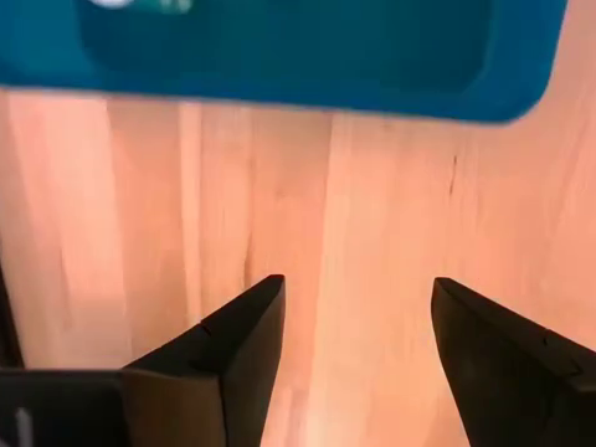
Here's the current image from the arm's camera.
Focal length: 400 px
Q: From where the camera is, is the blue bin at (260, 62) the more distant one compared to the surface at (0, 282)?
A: No.
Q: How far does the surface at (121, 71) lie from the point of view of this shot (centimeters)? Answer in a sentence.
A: The range from the camera to the surface at (121, 71) is 24.8 cm.
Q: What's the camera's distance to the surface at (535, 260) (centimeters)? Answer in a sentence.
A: In this image, the depth of the surface at (535, 260) is roughly 24.2 cm.
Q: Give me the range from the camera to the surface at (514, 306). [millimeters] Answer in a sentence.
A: The camera is separated from the surface at (514, 306) by 254 mm.
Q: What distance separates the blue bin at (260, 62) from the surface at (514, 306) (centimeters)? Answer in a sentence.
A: The direct distance between the blue bin at (260, 62) and the surface at (514, 306) works out to 22.1 cm.
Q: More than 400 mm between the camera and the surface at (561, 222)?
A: No.
